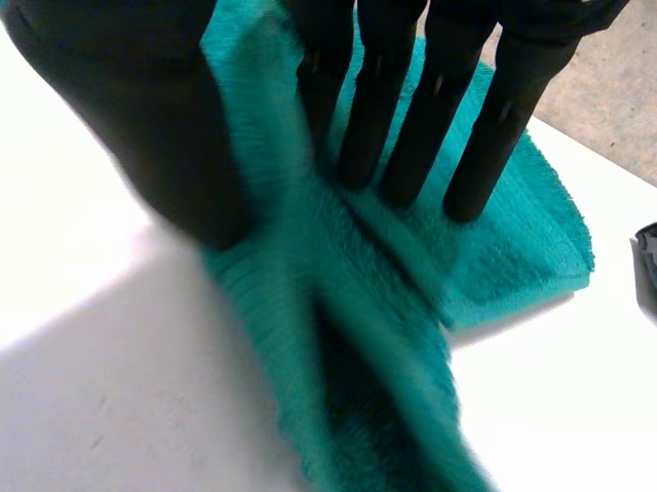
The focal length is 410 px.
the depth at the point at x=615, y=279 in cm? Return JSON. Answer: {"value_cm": 22.3}
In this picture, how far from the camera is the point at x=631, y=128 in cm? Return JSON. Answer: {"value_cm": 50.4}
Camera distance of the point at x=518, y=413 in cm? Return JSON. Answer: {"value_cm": 12.4}
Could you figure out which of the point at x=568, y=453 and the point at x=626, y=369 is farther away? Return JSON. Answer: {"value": "point at x=626, y=369"}
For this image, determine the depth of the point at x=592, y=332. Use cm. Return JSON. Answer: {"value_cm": 17.3}
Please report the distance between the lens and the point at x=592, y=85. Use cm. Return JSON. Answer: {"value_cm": 50.6}
